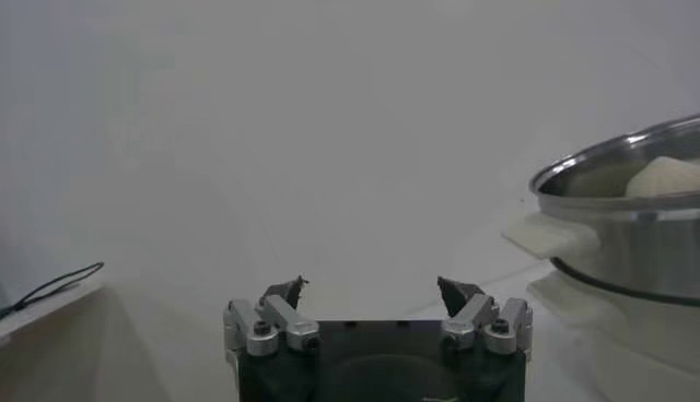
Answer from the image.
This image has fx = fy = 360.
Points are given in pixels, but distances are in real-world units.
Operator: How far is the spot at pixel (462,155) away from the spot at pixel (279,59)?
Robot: About 351 mm
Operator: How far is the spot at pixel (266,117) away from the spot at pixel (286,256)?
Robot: About 244 mm
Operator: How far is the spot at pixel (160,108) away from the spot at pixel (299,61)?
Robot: About 245 mm
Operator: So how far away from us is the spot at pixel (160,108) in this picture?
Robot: About 597 mm
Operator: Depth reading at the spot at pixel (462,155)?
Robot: About 631 mm
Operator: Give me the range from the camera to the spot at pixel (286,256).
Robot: About 647 mm
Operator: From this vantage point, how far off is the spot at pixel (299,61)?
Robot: About 596 mm
